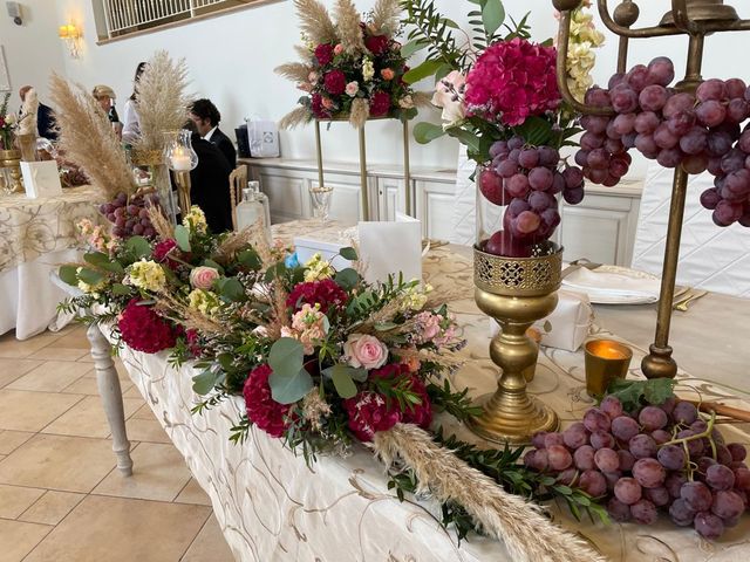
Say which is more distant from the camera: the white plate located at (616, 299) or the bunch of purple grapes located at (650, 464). The white plate is further away.
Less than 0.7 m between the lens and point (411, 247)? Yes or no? No
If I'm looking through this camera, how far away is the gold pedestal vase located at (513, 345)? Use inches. Around 42.3 in.
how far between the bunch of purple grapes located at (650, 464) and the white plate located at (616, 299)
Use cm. roughly 68.9 cm
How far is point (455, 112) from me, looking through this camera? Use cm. It's roughly 102.6 cm from the lens.
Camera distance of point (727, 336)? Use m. Maybe 1.382 m.
